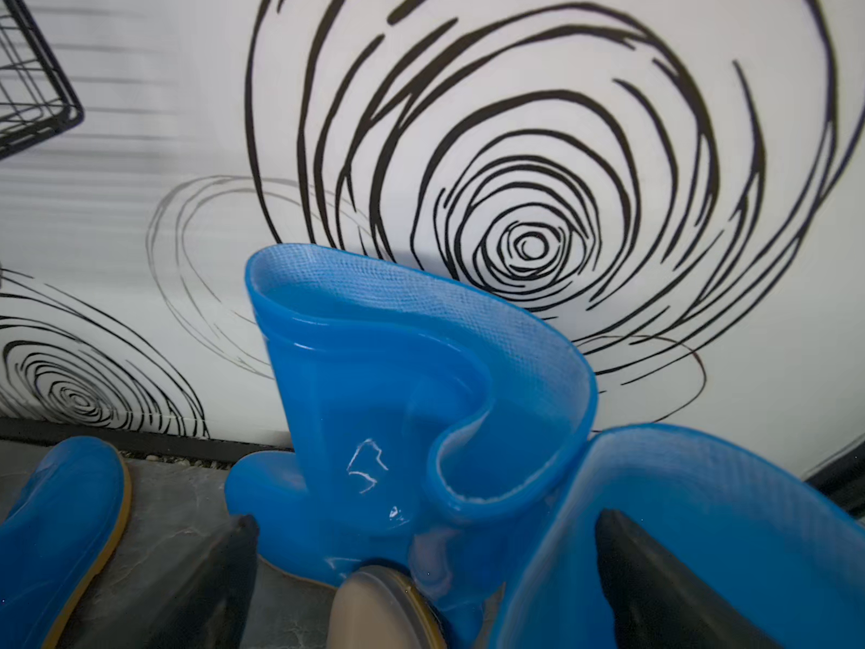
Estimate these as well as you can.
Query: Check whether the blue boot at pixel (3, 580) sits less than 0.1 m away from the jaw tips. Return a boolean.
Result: False
